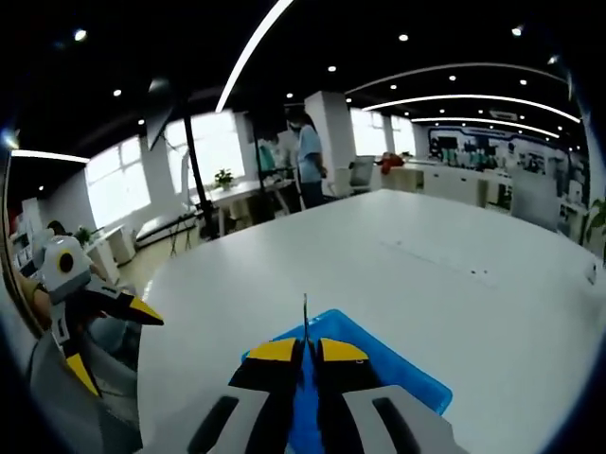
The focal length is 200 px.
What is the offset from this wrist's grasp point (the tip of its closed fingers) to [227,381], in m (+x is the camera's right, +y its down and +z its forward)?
(-0.099, 0.108, 0.062)

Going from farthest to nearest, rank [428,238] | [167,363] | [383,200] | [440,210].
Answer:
[383,200], [440,210], [428,238], [167,363]

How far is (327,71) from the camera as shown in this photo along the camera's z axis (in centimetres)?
252.8

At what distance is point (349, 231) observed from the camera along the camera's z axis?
0.564 m

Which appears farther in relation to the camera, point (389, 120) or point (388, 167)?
point (389, 120)

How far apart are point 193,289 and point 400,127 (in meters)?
6.603

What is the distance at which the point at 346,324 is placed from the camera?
0.661 ft

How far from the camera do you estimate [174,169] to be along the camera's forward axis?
10.720 ft

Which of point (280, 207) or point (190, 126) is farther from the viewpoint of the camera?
point (280, 207)

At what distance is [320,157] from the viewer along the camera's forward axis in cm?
183.7

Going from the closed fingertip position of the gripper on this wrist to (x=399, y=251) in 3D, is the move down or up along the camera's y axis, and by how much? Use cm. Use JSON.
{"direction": "up", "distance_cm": 4.2}

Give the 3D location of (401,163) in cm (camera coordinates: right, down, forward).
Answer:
(145.9, -120.1, 261.0)

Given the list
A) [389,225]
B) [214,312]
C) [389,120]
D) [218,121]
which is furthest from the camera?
[389,120]

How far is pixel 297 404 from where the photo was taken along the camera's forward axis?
0.513 feet

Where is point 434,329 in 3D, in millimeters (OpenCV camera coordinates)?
(174, 118, 211)

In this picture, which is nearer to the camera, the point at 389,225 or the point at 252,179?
the point at 389,225

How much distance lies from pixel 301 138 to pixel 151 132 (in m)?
1.384

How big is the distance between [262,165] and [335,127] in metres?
2.518

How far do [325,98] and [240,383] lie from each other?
421.3 centimetres

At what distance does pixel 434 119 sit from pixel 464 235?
20.918 ft

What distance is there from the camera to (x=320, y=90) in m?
3.169

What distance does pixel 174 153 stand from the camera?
124.66 inches

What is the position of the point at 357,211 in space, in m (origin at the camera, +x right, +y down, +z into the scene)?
(0.195, -0.116, 0.728)

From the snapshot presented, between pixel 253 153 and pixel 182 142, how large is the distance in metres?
1.611

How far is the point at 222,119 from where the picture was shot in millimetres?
3399

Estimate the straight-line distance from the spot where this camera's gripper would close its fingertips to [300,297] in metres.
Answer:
0.207

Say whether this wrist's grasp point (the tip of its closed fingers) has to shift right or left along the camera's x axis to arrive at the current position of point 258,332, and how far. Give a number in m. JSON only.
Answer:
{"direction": "left", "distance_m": 0.073}
